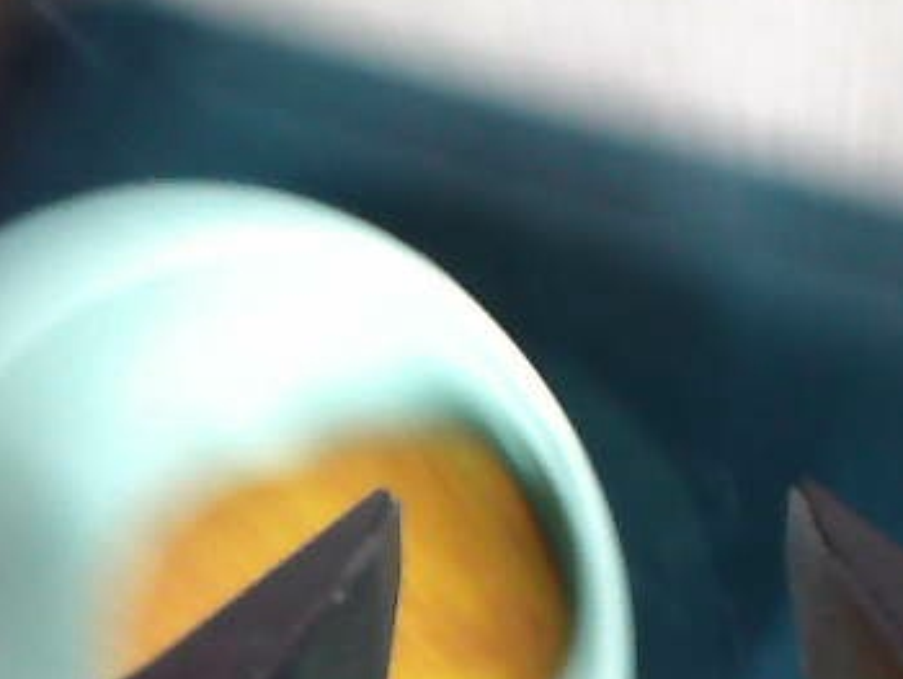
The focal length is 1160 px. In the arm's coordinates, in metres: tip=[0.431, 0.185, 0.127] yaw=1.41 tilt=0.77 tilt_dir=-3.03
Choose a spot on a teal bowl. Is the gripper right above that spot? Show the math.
Teal bowl: pixel (27, 486)
Going straight down, the gripper lands at: (712, 597)
Gap right in the image ~ -0.109 m
Gap up in the image ~ 0.015 m
Image right, in the arm's axes = (cos(yaw), sin(yaw)) = (cos(1.41), sin(1.41)) = (0.160, 0.987)
Image up, in the arm's axes = (-sin(yaw), cos(yaw)) = (-0.987, 0.160)
Move = gap right * image right + gap up * image up = -0.109 * (0.160, 0.987) + 0.015 * (-0.987, 0.160) = (-0.032, -0.105) m
New position = tip + move = (0.431, 0.185) + (-0.032, -0.105) = (0.399, 0.080) m
Distance to move = sqrt((-0.032)**2 + (-0.105)**2) = 0.110 m
Lined up (within 0.02 m)? 0.110 >= 0.02, so no
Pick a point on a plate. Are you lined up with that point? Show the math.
Plate: pixel (478, 383)
Going straight down, the gripper lands at: (712, 597)
Gap right in the image ~ -0.036 m
Gap up in the image ~ 0.034 m
Image right, in the arm's axes = (cos(yaw), sin(yaw)) = (cos(1.41), sin(1.41)) = (0.160, 0.987)
Image up, in the arm's axes = (-sin(yaw), cos(yaw)) = (-0.987, 0.160)
Move = gap right * image right + gap up * image up = -0.036 * (0.160, 0.987) + 0.034 * (-0.987, 0.160) = (-0.039, -0.030) m
New position = tip + move = (0.431, 0.185) + (-0.039, -0.030) = (0.392, 0.155) m
Distance to move = sqrt((-0.039)**2 + (-0.030)**2) = 0.049 m
Lined up (within 0.02 m)? 0.049 >= 0.02, so no
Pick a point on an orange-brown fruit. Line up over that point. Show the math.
Orange-brown fruit: pixel (470, 602)
Going straight down, the gripper lands at: (712, 597)
Gap right in the image ~ -0.036 m
Gap up in the image ~ -0.003 m
Image right, in the arm's axes = (cos(yaw), sin(yaw)) = (cos(1.41), sin(1.41)) = (0.160, 0.987)
Image up, in the arm's axes = (-sin(yaw), cos(yaw)) = (-0.987, 0.160)
Move = gap right * image right + gap up * image up = -0.036 * (0.160, 0.987) + (-0.003) * (-0.987, 0.160) = (-0.003, -0.036) m
New position = tip + move = (0.431, 0.185) + (-0.003, -0.036) = (0.428, 0.149) m
Distance to move = sqrt((-0.003)**2 + (-0.036)**2) = 0.036 m
Lined up to begin with (within 0.02 m)? 0.036 >= 0.02, so no
